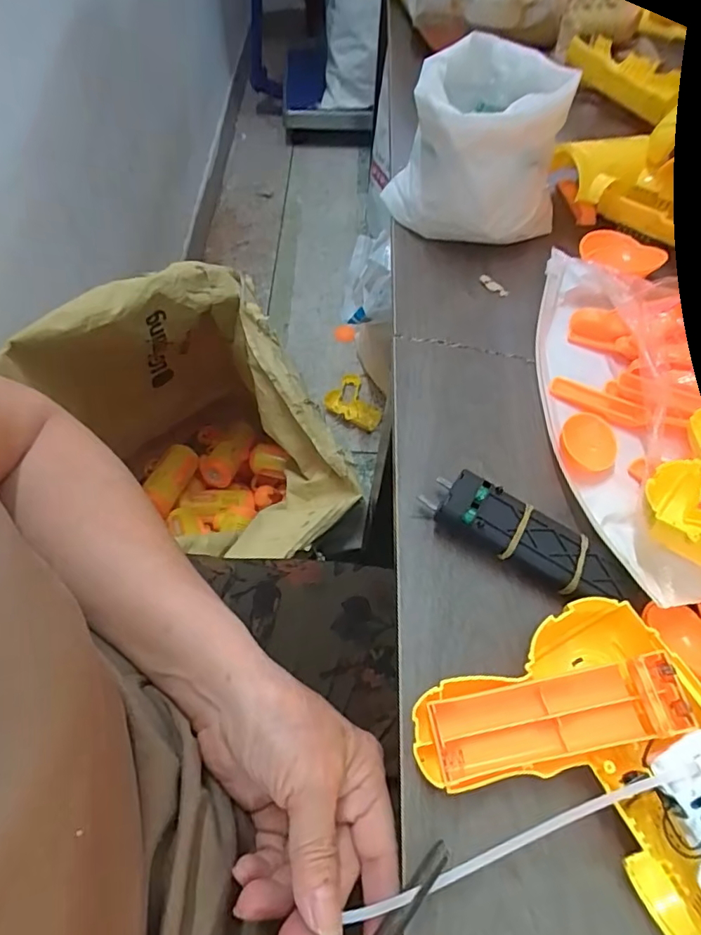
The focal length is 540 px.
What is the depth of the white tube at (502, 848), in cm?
22.1
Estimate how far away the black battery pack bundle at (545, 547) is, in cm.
29.3
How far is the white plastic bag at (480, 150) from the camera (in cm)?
41.7
